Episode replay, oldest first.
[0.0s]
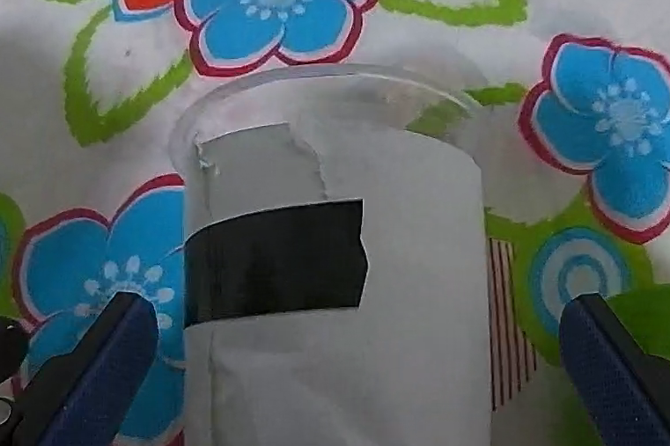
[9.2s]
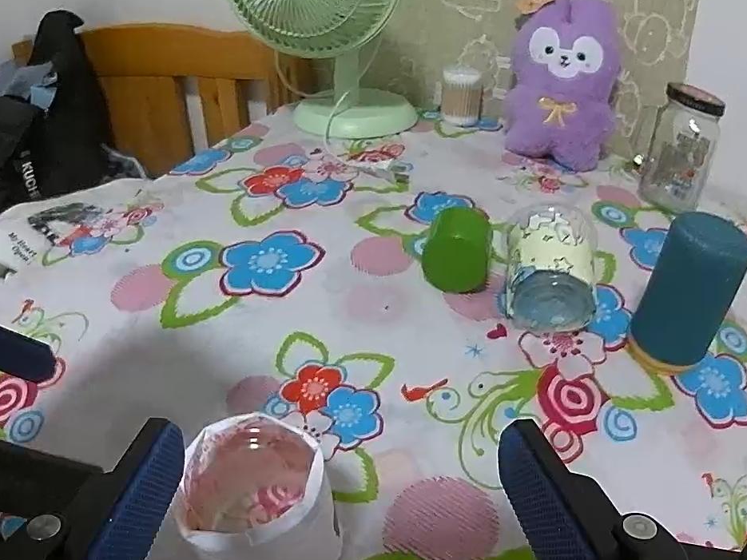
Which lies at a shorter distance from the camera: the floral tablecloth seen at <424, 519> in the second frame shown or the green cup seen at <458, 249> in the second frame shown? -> the floral tablecloth
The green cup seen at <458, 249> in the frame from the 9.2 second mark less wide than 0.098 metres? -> yes
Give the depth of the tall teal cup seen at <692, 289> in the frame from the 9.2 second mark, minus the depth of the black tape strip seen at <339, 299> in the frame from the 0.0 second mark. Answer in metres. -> 0.169 metres
